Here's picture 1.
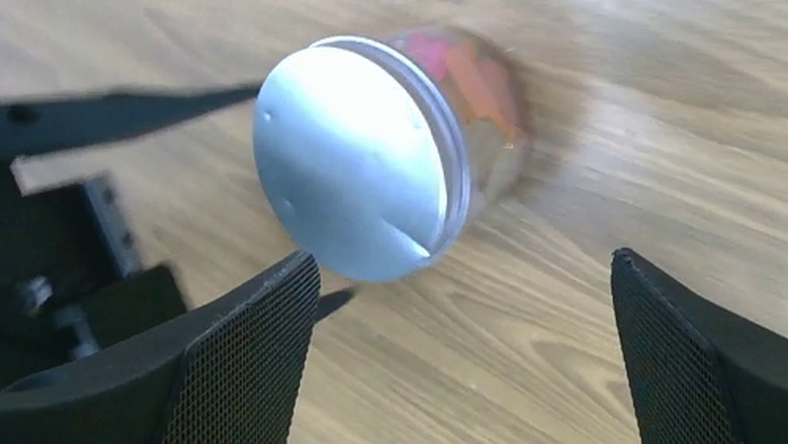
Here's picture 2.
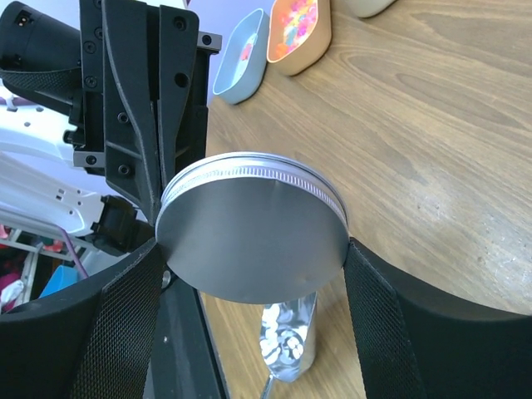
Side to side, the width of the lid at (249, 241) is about eight centimetres.
